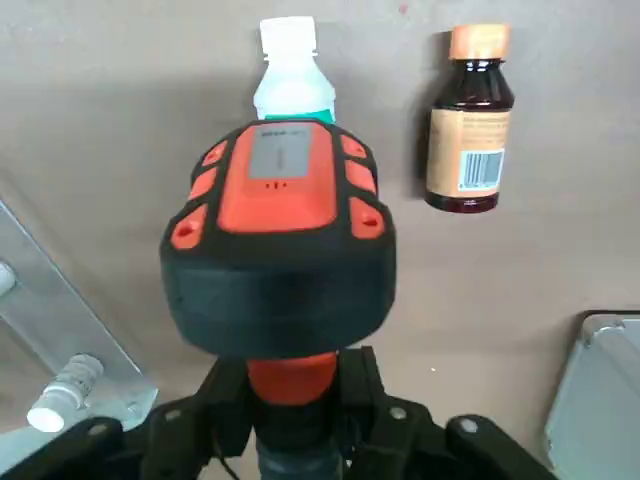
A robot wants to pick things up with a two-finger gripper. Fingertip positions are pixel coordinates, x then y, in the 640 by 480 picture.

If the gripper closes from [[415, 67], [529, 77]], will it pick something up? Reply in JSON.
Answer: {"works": true}

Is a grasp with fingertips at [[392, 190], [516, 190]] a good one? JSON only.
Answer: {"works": true}

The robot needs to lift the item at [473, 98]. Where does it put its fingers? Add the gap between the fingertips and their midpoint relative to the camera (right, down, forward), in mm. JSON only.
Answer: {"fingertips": [[409, 121], [513, 119]], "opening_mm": 62, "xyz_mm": [82, -74, 230]}

